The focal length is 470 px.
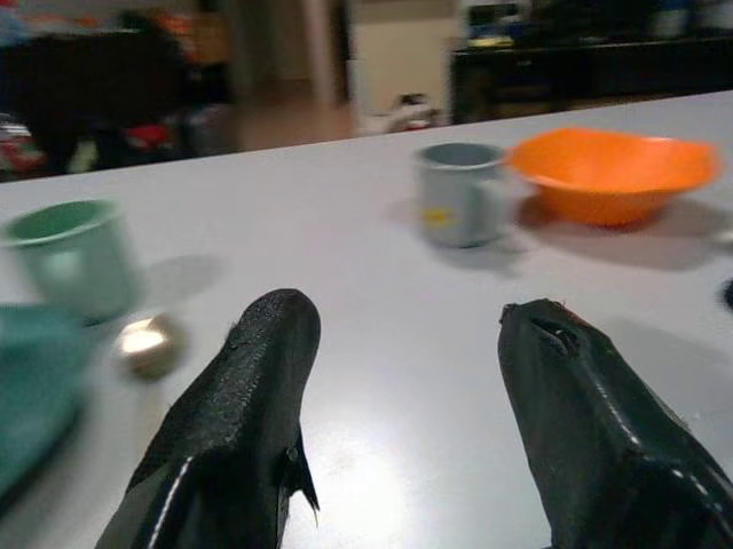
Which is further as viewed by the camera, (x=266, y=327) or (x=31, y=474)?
(x=31, y=474)

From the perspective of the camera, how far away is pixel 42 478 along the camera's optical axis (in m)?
0.257

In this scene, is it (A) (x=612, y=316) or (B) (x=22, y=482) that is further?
(A) (x=612, y=316)

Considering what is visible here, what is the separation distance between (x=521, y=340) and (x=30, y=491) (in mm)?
289

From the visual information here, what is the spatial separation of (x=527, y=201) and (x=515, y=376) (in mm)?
443

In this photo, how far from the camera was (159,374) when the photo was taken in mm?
319

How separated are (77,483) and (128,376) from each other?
0.258 ft

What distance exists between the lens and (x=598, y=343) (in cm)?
7.3

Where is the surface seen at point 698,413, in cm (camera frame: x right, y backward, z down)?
(19.1, -27.0, 8.2)

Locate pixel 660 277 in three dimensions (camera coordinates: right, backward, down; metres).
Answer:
(0.238, -0.382, 0.003)

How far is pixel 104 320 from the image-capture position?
1.199 ft

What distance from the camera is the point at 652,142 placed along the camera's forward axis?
481mm

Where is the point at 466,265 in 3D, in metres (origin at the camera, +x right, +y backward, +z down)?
(0.084, -0.412, -0.007)

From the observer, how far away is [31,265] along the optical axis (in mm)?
323

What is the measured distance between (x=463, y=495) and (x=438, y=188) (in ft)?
0.811

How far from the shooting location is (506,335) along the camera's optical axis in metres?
0.099

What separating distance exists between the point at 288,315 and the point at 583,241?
0.409m

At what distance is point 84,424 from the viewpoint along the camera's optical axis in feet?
0.938

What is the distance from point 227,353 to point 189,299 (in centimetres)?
34.5

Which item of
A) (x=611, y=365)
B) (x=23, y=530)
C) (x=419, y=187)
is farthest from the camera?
(x=419, y=187)

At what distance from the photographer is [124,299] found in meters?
0.375

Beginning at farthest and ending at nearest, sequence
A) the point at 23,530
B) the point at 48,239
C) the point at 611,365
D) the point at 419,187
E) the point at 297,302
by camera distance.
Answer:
the point at 419,187, the point at 48,239, the point at 23,530, the point at 297,302, the point at 611,365

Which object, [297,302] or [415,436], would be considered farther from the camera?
[415,436]
